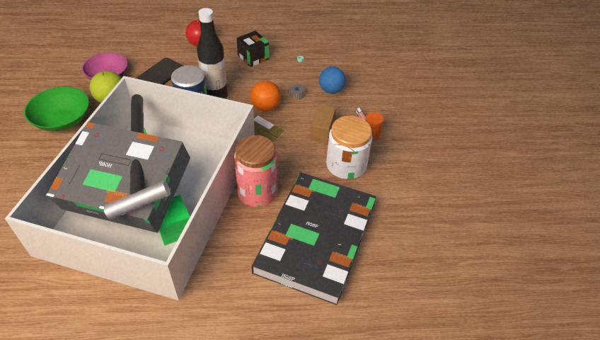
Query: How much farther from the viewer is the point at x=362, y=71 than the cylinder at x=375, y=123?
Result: around 0.199 meters
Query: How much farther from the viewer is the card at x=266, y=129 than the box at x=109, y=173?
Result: around 0.268 meters
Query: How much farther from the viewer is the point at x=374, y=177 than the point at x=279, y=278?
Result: around 0.185 meters
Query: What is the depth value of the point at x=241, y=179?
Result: around 0.985 meters
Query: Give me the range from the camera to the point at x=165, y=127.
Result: around 1.180 meters
